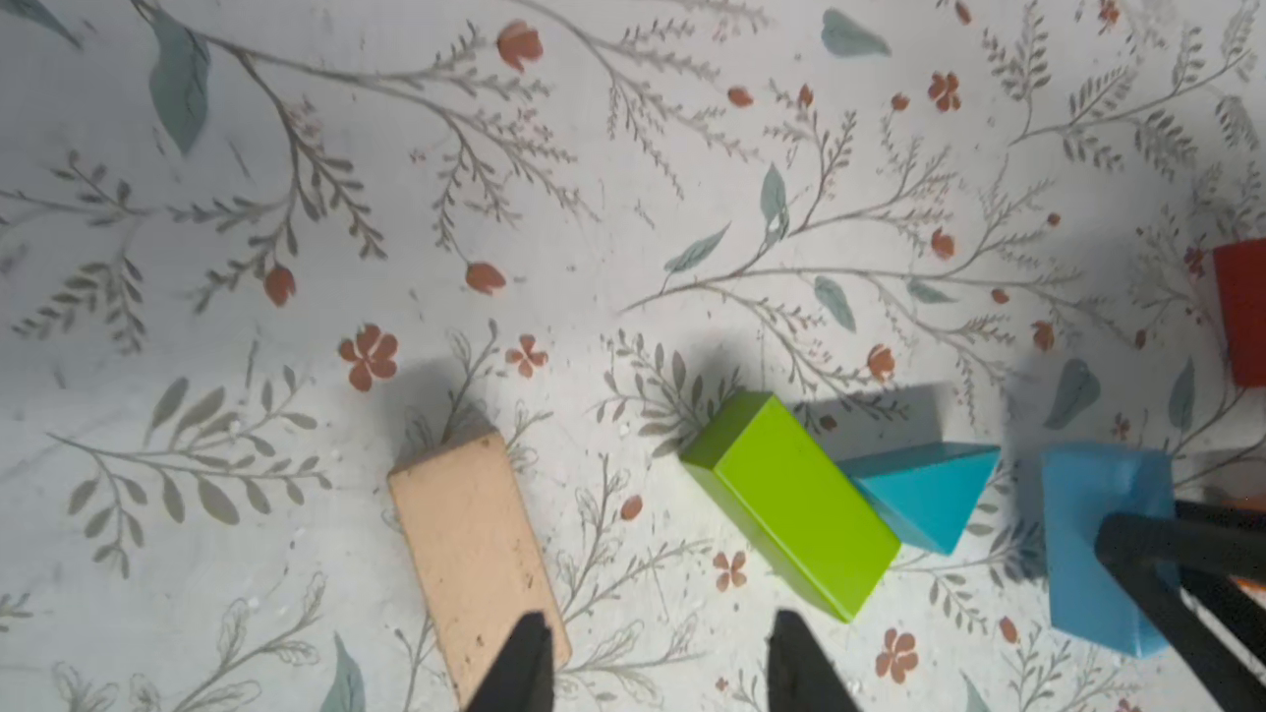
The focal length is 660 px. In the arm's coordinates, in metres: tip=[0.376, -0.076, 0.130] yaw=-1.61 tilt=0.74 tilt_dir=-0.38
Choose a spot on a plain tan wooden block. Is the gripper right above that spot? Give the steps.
Plain tan wooden block: at (474, 548)
Spot straight below the gripper: (549, 532)
Gap right in the image ≈ -0.023 m
Gap up in the image ≈ 0.001 m
Image right, in the arm's axes = (cos(yaw), sin(yaw)) = (cos(-1.61), sin(-1.61)) = (-0.039, -0.999)
Image up, in the arm's axes = (-sin(yaw), cos(yaw)) = (0.999, -0.039)
Move = gap right × image right + gap up × image up = -0.023 × (-0.039, -0.999) + 0.001 × (0.999, -0.039) = (0.002, 0.023) m
Target = tip + move = (0.376, -0.076) + (0.002, 0.023) = (0.378, -0.053) m
Length of the move = √(0.002² + 0.023²) = 0.023 m
Lined up (within 0.02 m)? 0.023 ≥ 0.02, so no
